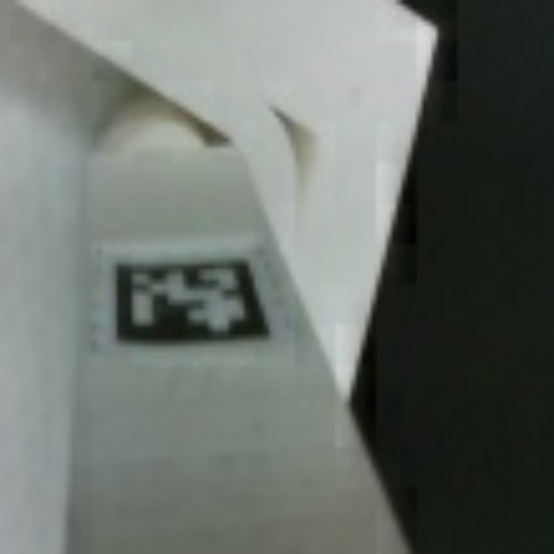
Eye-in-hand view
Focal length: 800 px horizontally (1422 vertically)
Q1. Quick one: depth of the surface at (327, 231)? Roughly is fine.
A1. Maybe 18 centimeters.

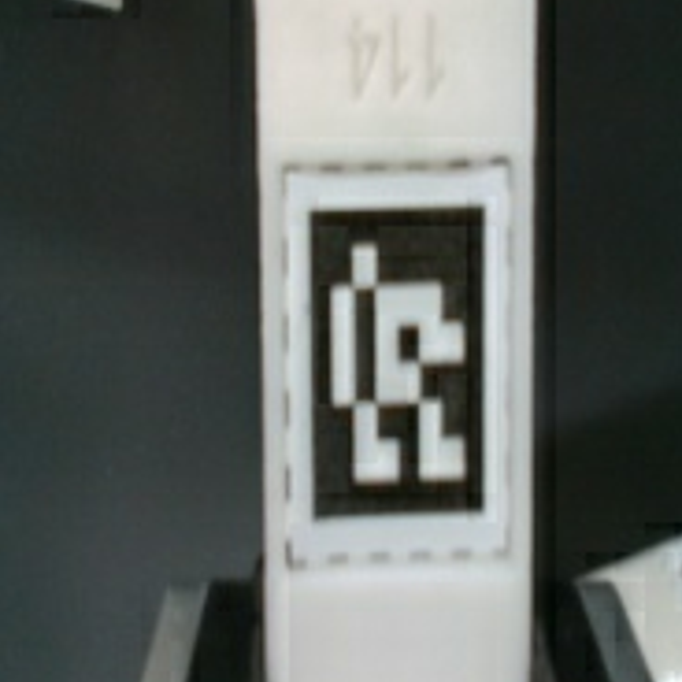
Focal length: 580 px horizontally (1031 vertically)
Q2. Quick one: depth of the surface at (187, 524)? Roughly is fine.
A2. Maybe 14 centimeters.

